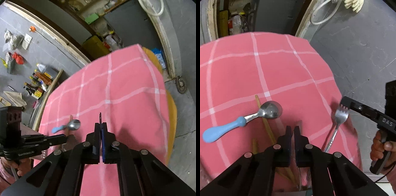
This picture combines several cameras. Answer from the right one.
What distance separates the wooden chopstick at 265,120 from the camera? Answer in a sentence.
It's about 13.4 cm away.

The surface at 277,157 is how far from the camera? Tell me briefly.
Roughly 6.4 cm.

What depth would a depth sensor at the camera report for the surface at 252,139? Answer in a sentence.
I'd estimate 11.4 cm.

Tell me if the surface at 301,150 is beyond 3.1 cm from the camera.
yes

